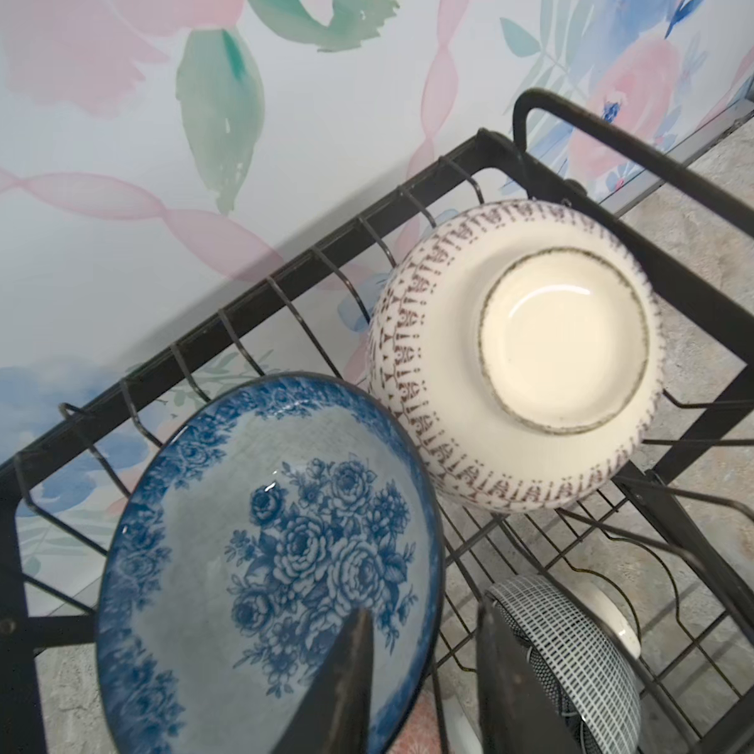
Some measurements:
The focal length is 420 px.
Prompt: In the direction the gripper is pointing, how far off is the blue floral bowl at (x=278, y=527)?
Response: 5.1 cm

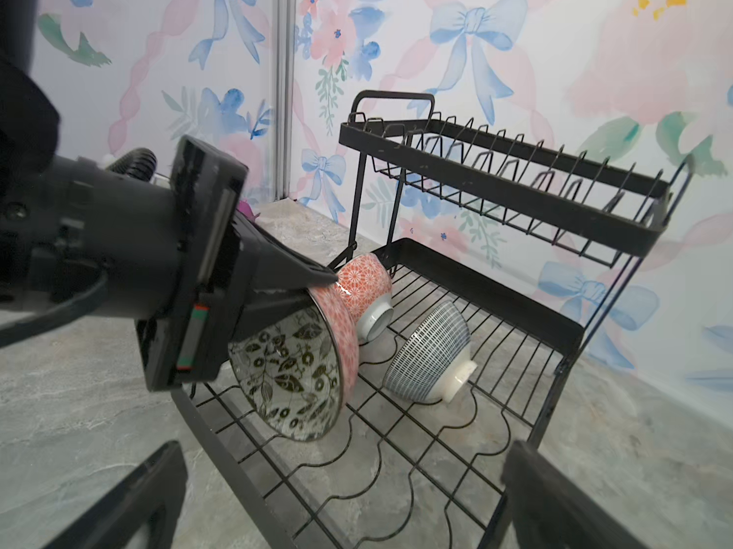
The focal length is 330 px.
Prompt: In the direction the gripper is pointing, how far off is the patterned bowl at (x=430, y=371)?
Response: 18.1 cm

